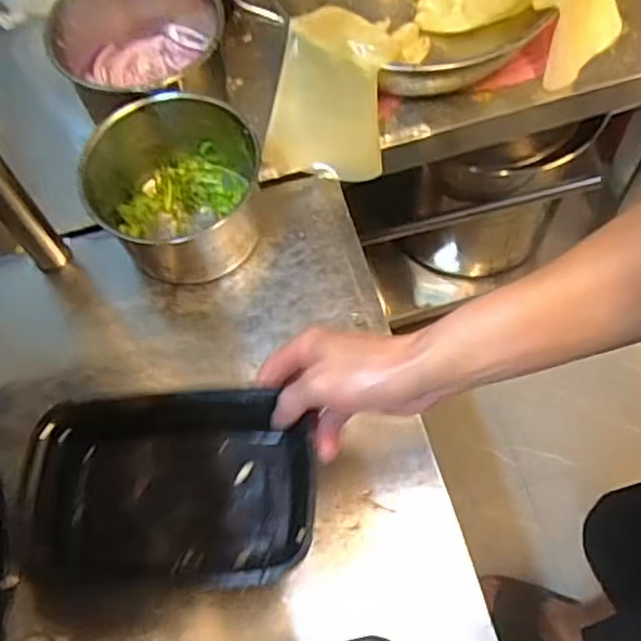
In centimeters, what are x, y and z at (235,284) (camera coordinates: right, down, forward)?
(-8.7, -3.6, 70.0)

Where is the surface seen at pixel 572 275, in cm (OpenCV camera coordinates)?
(14.9, -2.6, 40.0)

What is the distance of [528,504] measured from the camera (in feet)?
4.55

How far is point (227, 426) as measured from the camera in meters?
0.51

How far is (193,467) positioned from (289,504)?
0.08 m

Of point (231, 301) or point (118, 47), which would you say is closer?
point (231, 301)

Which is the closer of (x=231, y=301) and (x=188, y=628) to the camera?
(x=188, y=628)

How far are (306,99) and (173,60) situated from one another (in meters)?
0.18

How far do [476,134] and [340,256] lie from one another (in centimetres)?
24.0

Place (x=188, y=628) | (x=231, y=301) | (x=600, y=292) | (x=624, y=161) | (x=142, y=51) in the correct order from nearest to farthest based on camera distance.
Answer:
(x=600, y=292), (x=188, y=628), (x=231, y=301), (x=142, y=51), (x=624, y=161)

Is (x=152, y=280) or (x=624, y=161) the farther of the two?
(x=624, y=161)

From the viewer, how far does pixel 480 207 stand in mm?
1142

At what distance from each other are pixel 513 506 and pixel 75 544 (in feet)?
3.65

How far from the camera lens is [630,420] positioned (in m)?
1.37

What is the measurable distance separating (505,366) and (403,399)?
67mm

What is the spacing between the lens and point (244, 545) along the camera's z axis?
48.4cm

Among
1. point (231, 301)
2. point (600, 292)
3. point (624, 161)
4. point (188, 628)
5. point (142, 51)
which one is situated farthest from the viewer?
point (624, 161)

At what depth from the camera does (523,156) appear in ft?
3.59

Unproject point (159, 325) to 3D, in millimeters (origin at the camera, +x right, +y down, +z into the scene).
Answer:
(-162, 6, 683)

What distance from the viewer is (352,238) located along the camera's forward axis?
0.72m

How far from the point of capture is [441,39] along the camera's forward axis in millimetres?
824

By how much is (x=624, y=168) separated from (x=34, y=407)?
109.1 cm

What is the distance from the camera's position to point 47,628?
56.2 cm
